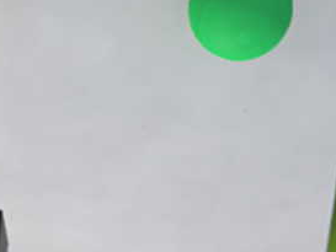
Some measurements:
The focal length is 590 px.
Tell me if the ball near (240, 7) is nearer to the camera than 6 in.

No

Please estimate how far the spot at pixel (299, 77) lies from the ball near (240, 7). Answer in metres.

Roughly 0.112 m

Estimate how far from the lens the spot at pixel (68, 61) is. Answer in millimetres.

Roughly 379 mm

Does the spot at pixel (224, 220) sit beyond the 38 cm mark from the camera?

Yes

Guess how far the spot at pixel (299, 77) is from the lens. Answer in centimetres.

Roughly 40.0 cm

